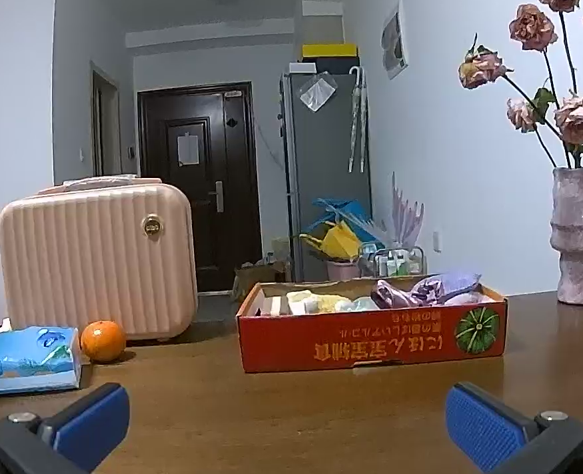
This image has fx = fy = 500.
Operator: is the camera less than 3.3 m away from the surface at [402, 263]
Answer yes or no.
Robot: yes
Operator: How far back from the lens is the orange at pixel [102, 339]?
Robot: 0.639 m
